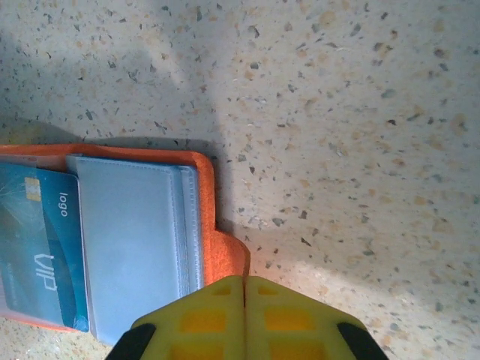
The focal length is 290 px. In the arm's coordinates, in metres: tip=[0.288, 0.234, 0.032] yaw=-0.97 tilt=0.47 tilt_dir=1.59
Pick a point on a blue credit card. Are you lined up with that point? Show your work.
Blue credit card: pixel (37, 248)
Going straight down, the gripper lands at: (267, 262)
Gap right in the picture: about -0.106 m
Gap up in the picture: about -0.004 m
Picture right, in the arm's axes = (cos(yaw), sin(yaw)) = (cos(-0.97), sin(-0.97)) = (0.565, -0.825)
Picture up, in the arm's axes = (-sin(yaw), cos(yaw)) = (0.825, 0.565)
Move = gap right * picture right + gap up * picture up = -0.106 * (0.565, -0.825) + (-0.004) * (0.825, 0.565) = (-0.063, 0.085) m
Target = tip + move = (0.288, 0.234) + (-0.063, 0.085) = (0.225, 0.319) m
Length of the move = sqrt((-0.063)^2 + 0.085^2) = 0.106 m
Lined up (within 0.02 m)? 0.106 >= 0.02, so no
